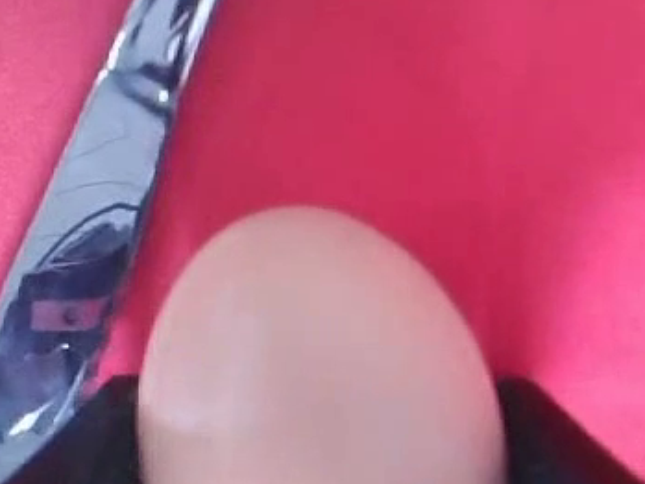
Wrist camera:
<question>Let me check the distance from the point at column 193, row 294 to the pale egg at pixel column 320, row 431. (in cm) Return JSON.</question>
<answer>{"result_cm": 2.2}</answer>
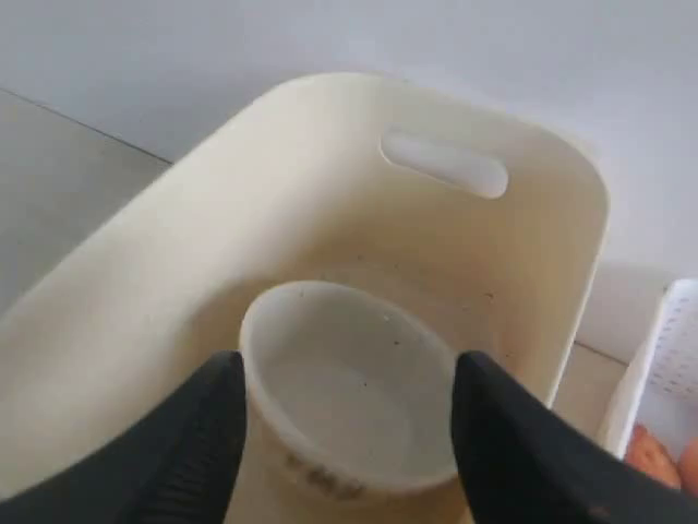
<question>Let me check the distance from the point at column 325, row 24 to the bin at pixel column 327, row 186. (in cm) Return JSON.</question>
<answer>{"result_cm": 9.3}</answer>
